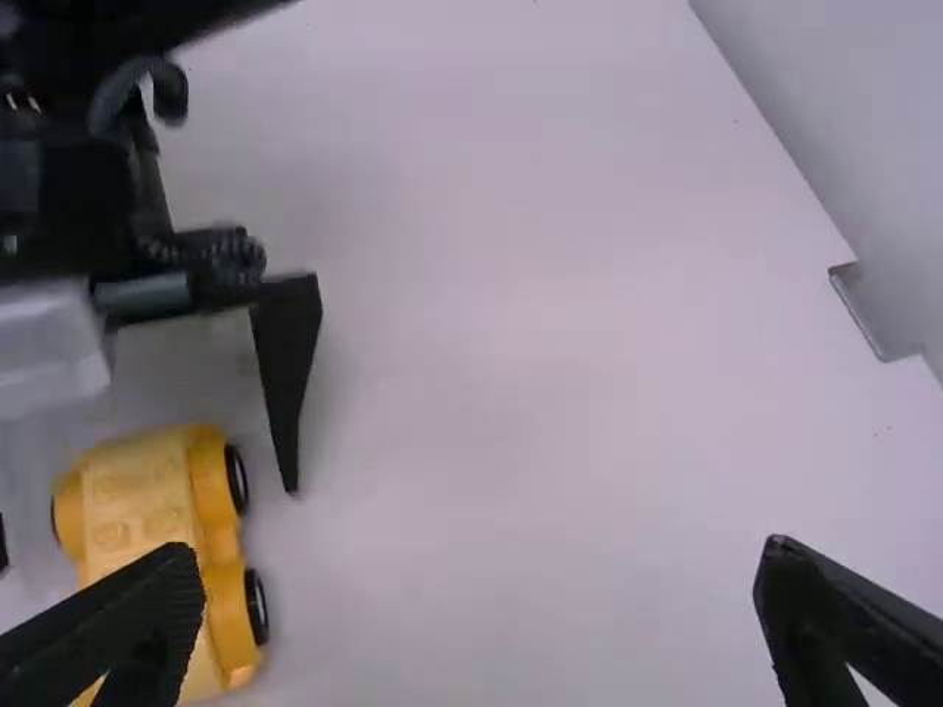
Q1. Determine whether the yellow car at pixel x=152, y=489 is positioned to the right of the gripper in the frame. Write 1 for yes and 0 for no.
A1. 0

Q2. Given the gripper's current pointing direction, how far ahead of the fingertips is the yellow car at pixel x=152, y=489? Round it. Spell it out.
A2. Nine centimetres

